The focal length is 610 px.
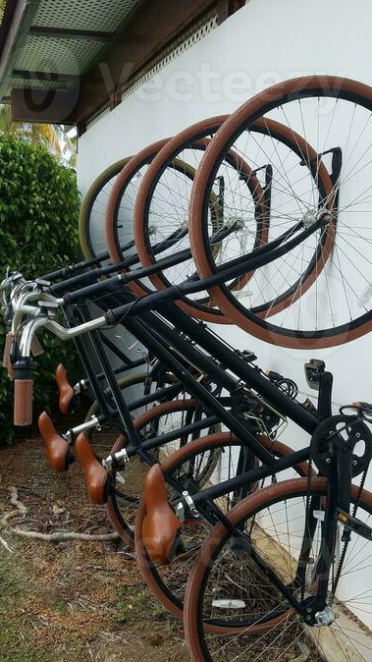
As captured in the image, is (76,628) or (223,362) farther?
(76,628)

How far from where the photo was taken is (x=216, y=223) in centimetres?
255

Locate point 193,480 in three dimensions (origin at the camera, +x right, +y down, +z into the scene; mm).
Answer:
(31, 601, 2455)

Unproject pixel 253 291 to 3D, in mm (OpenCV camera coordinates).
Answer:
(329, -194, 2981)

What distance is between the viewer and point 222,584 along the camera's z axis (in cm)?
260

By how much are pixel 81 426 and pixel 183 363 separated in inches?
27.8

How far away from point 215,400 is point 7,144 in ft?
10.9

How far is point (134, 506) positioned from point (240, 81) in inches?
91.5

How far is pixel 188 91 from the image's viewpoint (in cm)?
358

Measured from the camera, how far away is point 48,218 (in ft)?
15.9

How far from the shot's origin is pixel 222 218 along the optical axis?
8.27 ft

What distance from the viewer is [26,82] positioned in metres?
6.23

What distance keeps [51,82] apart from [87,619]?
5.51 metres

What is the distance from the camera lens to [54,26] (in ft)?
15.2

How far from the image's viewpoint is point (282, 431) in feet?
8.81

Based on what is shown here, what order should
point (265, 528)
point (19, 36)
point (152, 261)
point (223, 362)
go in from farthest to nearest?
point (19, 36)
point (265, 528)
point (152, 261)
point (223, 362)

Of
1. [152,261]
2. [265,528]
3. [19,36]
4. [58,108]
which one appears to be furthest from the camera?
[58,108]

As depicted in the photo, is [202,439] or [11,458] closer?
[202,439]

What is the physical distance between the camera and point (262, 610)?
97.1 inches

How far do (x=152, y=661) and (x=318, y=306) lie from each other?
1.49 meters

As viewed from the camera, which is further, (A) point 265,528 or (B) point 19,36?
(B) point 19,36

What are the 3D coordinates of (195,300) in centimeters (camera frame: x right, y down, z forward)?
(4, -13, 264)

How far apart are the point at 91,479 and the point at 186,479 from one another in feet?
1.21
